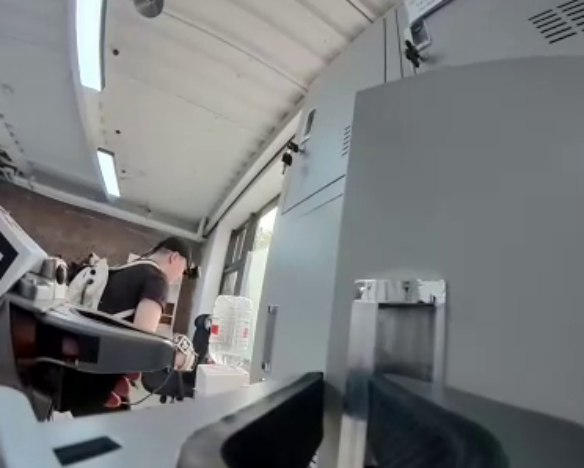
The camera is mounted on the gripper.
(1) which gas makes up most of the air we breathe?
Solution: nitrogen
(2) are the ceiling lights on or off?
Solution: the ceiling lights are on.
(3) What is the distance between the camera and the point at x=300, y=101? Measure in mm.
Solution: The camera is separated from the point at x=300, y=101 by 1815 mm.
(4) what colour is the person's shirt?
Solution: the person's shirt is black.
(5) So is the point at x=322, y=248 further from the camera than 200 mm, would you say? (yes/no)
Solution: Yes
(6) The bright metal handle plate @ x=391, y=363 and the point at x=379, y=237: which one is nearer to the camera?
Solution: The nearer to the camera, of the bright metal handle plate @ x=391, y=363 and the point at x=379, y=237, is the bright metal handle plate @ x=391, y=363.
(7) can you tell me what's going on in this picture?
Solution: it's a tilted view of a room with tall grey metal cabinets on the right, dark gripper fingers at the bottom, and a person in a cap with white straps on their back standing on the left.
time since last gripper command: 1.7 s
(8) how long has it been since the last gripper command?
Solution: 1.7 seconds
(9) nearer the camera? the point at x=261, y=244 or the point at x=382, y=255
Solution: Between the point at x=261, y=244 and the point at x=382, y=255, the one that comes first in depth is the point at x=382, y=255.
